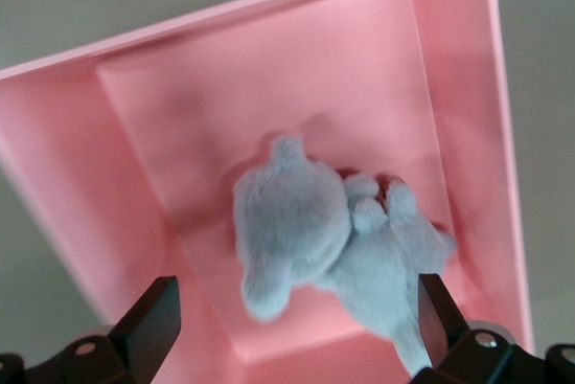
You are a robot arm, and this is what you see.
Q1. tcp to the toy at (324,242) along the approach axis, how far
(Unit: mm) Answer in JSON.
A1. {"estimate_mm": 95}

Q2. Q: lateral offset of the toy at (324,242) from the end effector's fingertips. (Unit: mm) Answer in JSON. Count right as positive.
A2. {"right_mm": 11}

